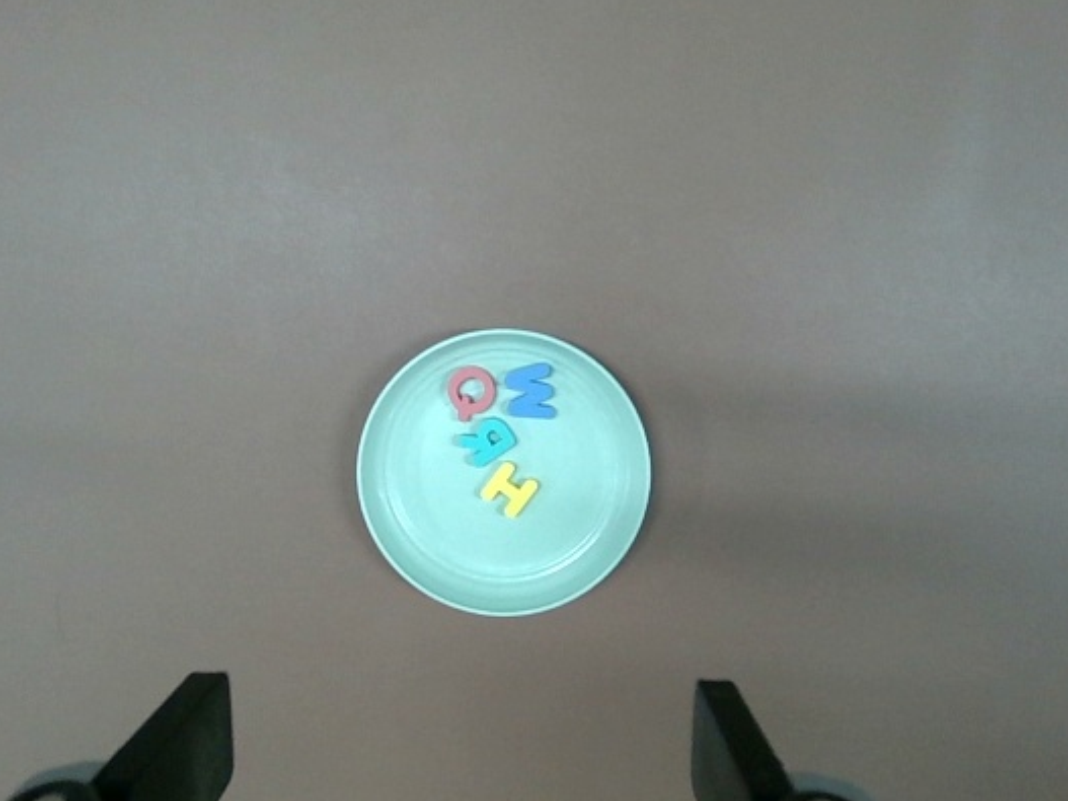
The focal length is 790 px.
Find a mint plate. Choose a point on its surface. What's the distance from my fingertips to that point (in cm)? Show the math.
Where the fingertips would meet: pixel (463, 719), depth ≈ 16.4 cm
Mint plate: pixel (406, 522), depth ≈ 55.7 cm
Ahead = object depth − fingertip depth = 55.7 − 16.4 = 39.3 cm
Right of the fingertips ≈ -6.5 cm
Down from the fingertips ≈ 0.8 cm
Distance = √(ahead² + right² + down²) = √(39.3² + (-6.5)² + 0.8²) = 39.8 cm
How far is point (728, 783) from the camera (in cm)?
12.3
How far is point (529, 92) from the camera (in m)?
0.53
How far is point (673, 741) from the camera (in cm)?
59.0
